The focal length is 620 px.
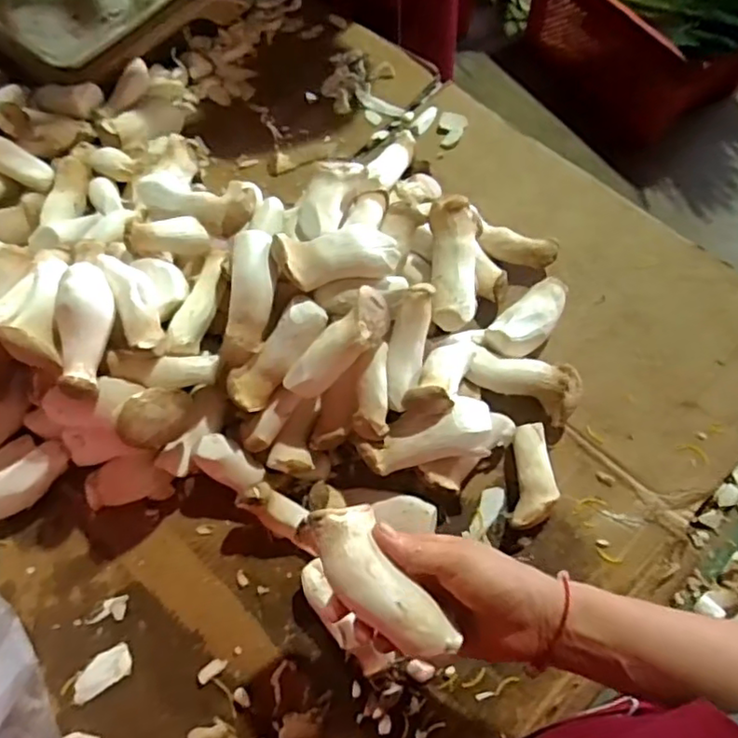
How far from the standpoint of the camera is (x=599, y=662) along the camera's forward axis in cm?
37.7

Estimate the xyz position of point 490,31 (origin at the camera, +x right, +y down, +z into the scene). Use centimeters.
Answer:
(36.6, -101.8, 187.8)

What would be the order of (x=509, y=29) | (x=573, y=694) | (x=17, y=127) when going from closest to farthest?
(x=573, y=694) < (x=17, y=127) < (x=509, y=29)

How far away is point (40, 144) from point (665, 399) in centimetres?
67.3

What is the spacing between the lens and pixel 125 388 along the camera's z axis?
51.0 cm

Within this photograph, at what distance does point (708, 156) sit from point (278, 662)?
1.73 metres

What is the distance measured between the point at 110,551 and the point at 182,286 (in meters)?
0.24

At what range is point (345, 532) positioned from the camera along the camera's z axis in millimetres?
394

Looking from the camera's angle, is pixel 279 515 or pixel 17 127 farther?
pixel 17 127

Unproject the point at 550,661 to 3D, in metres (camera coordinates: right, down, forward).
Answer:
(0.113, 0.182, 0.389)

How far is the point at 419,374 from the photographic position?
0.52 metres

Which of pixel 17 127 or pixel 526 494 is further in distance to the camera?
pixel 17 127

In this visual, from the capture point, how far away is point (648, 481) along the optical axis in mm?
563

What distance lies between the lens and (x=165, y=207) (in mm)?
575

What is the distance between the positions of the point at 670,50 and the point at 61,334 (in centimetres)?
140.1

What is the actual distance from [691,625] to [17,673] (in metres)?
0.46

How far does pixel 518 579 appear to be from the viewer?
15.16 inches

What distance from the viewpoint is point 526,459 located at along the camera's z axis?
539mm

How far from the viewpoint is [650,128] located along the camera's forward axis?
4.904ft

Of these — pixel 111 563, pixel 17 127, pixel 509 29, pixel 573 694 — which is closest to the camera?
pixel 573 694

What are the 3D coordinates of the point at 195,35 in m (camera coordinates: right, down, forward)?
(-0.210, -0.402, 0.752)

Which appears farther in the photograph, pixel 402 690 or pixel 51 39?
pixel 51 39

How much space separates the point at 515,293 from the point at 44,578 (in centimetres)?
50.5
